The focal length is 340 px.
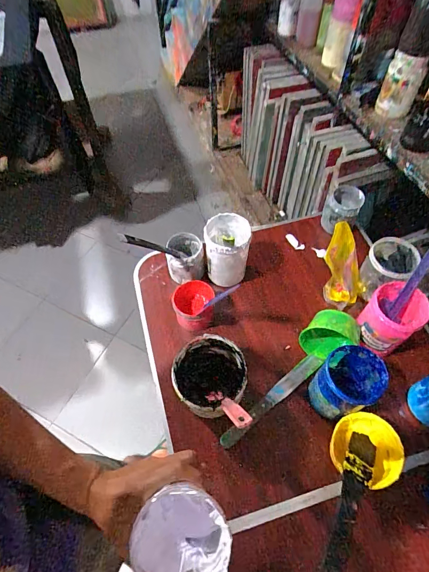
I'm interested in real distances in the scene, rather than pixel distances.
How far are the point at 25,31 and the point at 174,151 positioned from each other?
1.02m

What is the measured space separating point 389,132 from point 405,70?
155mm

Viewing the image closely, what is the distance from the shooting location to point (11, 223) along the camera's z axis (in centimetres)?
162.2

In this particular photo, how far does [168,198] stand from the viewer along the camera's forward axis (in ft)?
6.72

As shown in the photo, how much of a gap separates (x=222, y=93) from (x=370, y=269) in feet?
5.97

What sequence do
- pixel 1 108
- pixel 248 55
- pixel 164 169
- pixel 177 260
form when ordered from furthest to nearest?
pixel 164 169 → pixel 248 55 → pixel 1 108 → pixel 177 260

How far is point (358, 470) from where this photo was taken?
0.55 metres

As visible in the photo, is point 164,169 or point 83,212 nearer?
point 83,212

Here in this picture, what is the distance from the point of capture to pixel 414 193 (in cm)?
95.2

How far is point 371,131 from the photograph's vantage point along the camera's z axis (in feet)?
3.56

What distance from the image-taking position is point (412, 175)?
93.7 centimetres

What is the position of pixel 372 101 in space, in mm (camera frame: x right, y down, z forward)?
(506, -591, 1102)

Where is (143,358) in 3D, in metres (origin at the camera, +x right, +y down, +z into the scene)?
(-0.307, 0.311, 1.478)

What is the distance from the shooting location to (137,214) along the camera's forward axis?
2.08 meters

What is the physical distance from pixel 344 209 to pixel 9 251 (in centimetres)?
160.8

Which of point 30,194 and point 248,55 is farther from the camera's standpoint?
point 248,55

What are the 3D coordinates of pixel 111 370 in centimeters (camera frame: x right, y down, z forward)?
(-45.4, 37.2, 151.8)

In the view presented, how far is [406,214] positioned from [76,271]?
1.45m

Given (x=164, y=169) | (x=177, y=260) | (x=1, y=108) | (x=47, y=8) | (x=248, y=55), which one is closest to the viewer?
(x=177, y=260)

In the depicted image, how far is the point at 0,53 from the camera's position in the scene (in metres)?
0.93

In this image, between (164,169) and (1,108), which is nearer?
(1,108)

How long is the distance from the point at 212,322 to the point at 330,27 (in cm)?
111.8

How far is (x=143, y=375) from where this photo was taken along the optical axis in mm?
1479
